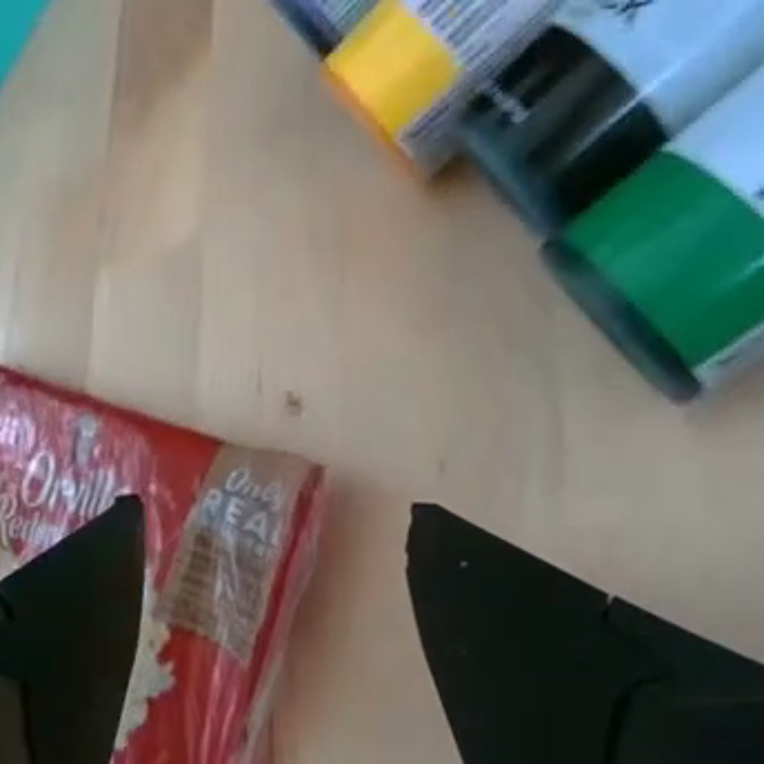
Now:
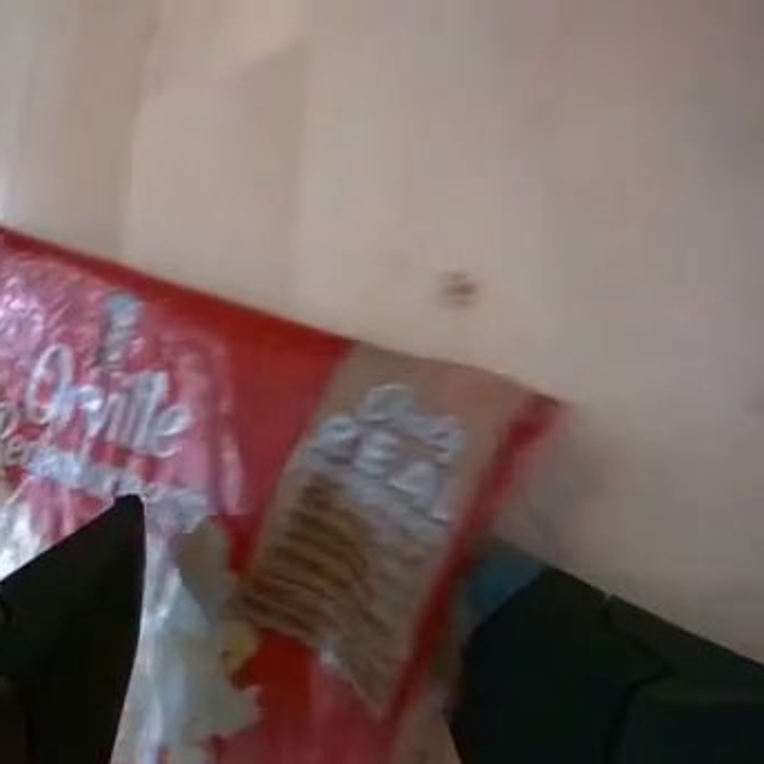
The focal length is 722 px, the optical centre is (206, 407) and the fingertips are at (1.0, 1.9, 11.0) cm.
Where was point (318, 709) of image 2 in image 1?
[209, 680]
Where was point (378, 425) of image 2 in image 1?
[234, 493]
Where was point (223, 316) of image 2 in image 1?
[149, 428]
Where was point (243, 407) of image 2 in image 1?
[161, 487]
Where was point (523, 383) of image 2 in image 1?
[308, 458]
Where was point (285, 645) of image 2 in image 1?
[186, 634]
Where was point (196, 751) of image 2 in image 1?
[136, 708]
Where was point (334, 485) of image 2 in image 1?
[213, 532]
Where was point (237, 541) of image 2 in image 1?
[159, 575]
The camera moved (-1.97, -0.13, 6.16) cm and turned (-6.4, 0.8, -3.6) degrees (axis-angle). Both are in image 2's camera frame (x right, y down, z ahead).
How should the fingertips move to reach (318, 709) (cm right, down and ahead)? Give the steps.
In image 1: (209, 680)
Lens distortion: small
Corrected for the turn = (209, 680) rotated by (6.4, -0.8, 3.6) degrees = (185, 591)
Disparity in x = 185 - 318 = -133 px
Pixels from centre = 185 - 206 = -21 px
Depth = (focal length * move right - pixels from centre * move ahead) / disparity = (722 * (-1.97) - (-21) * 6.16) / (-133) = (-1422.34 - (-129.36)) / (-133) = -1292.98 / (-133) = 9.7 cm
Right of the camera = (x - centre x) * depth / focal length = (318 - 206) * 9.7 / 722 = 1.5 cm
Down from the camera = (y - centre y) * depth / focal length = (709 - 407) * 9.7 / 722 = 4.1 cm
Offset = (right, down, depth) - fingertips = (1.5, 4.1, 9.7) - (1.0, 1.9, 11.0) = (0.5, 2.2, -1.3) cm
If I closed now, would that point be between the fingertips? maybe
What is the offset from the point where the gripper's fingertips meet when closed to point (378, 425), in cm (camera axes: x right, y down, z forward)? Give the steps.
In image 1: (234, 493)
Lens distortion: small
Corrected for the turn = (234, 493) rotated by (6.4, -0.8, 3.6) degrees = (221, 413)
Disparity in x = 221 - 378 = -157 px
Pixels from centre = 221 - 206 = 15 px
Depth = (focal length * move right - pixels from centre * move ahead) / disparity = (722 * (-1.97) - 15 * 6.16) / (-157) = (-1422.34 - 92.4) / (-157) = -1514.74 / (-157) = 9.6 cm
Right of the camera = (x - centre x) * depth / focal length = (378 - 206) * 9.6 / 722 = 2.3 cm
Down from the camera = (y - centre y) * depth / focal length = (425 - 407) * 9.6 / 722 = 0.2 cm
Offset = (right, down, depth) - fingertips = (2.3, 0.2, 9.6) - (1.0, 1.9, 11.0) = (1.3, -1.7, -1.4) cm
If I closed now, would that point be between the fingertips? no
